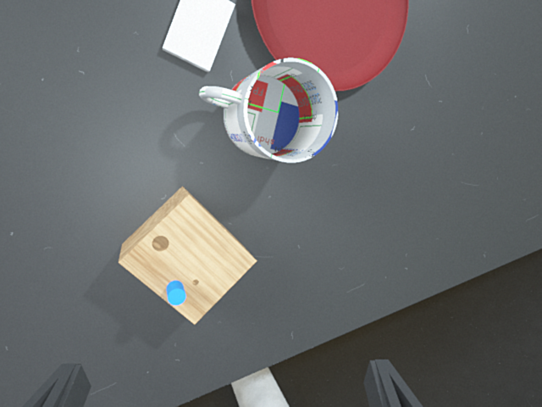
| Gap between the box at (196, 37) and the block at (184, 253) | 12 cm |
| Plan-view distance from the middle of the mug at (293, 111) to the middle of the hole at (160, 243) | 17 cm |
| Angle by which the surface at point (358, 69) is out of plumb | 66 degrees |
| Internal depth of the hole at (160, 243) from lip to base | 1 cm |
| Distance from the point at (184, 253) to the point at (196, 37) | 21 cm |
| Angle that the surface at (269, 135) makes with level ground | 0 degrees |
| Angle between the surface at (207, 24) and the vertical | 90 degrees |
